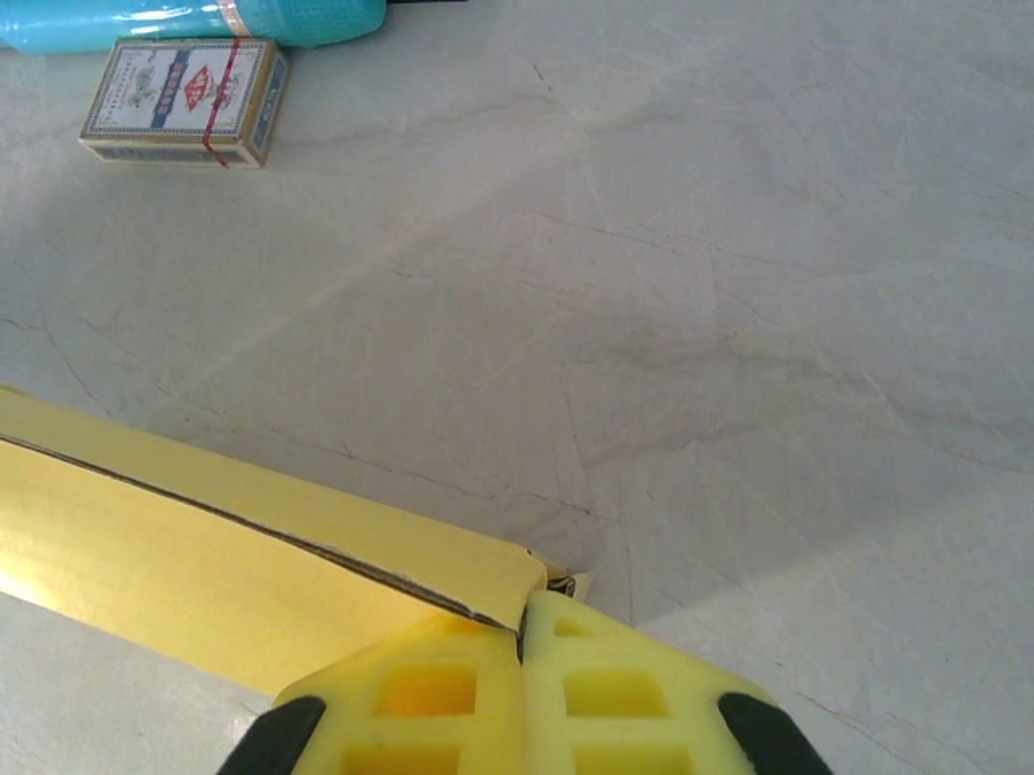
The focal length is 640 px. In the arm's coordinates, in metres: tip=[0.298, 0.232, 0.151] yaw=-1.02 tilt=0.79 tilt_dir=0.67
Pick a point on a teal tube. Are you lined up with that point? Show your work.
Teal tube: at (34, 25)
Spot straight below the gripper: (566, 613)
Error right in the image ≈ -0.256 m
Error up in the image ≈ 0.283 m
Image right, in the arm's axes = (cos(yaw), sin(yaw)) = (cos(-1.02), sin(-1.02)) = (0.523, -0.852)
Image up, in the arm's axes = (-sin(yaw), cos(yaw)) = (0.852, 0.523)
Move = error right × image right + error up × image up = -0.256 × (0.523, -0.852) + 0.283 × (0.852, 0.523) = (0.107, 0.366) m
Goal = tip + move = (0.298, 0.232) + (0.107, 0.366) = (0.405, 0.598) m
Distance to move = √(0.107² + 0.366²) = 0.381 m
Lined up (within 0.02 m)? 0.381 ≥ 0.02, so no
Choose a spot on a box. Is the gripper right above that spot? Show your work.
Box: at (178, 100)
Spot straight below the gripper: (566, 613)
Error right in the image ≈ -0.173 m
Error up in the image ≈ 0.228 m
Image right, in the arm's axes = (cos(yaw), sin(yaw)) = (cos(-1.02), sin(-1.02)) = (0.523, -0.852)
Image up, in the arm's axes = (-sin(yaw), cos(yaw)) = (0.852, 0.523)
Move = error right × image right + error up × image up = -0.173 × (0.523, -0.852) + 0.228 × (0.852, 0.523) = (0.104, 0.267) m
Goal = tip + move = (0.298, 0.232) + (0.104, 0.267) = (0.402, 0.499) m
Distance to move = √(0.104² + 0.267²) = 0.287 m
Lined up (within 0.02 m)? 0.287 ≥ 0.02, so no
